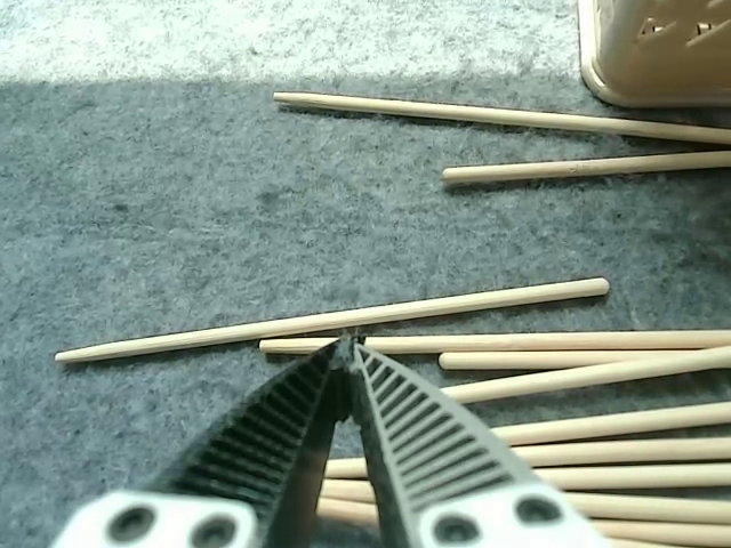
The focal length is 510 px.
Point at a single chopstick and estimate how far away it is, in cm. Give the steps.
Location: (343, 320)
Edge pixels: (55, 356), (607, 285)
Size in pixels = √((607 - 55)² + (356 - 285)²) = 557 px
Real size ≈ 19.3 cm
Distance = focal length · real size / size in pixels = 510 · 19.3 / 557 = 17.7 cm
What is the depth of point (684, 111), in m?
0.19
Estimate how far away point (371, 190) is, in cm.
19.9
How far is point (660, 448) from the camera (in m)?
0.15
